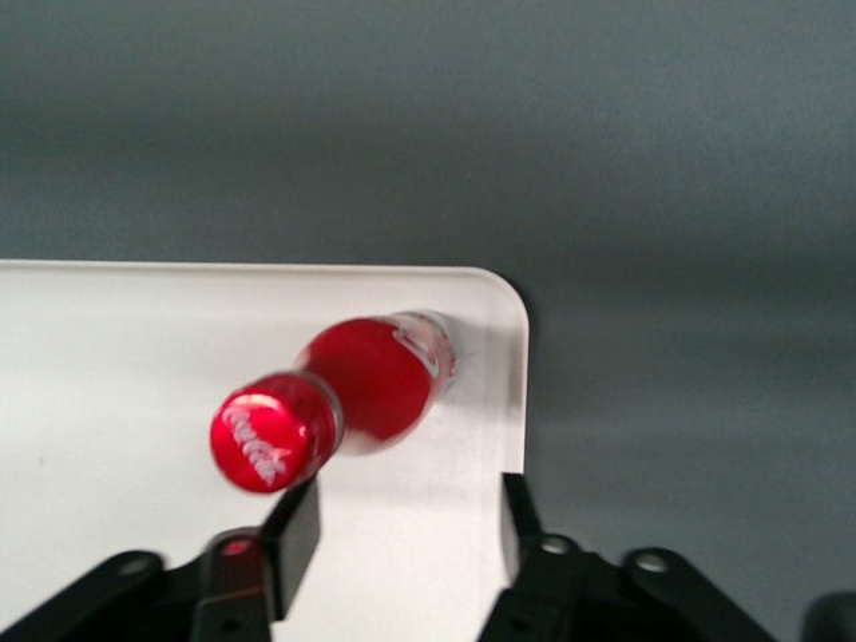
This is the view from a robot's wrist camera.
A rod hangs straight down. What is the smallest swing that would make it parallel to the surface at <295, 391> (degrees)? 16 degrees.
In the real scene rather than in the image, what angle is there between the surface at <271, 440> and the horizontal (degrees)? 4 degrees.
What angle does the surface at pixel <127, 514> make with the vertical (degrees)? 90 degrees.
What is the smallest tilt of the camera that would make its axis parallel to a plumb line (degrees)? 7 degrees.
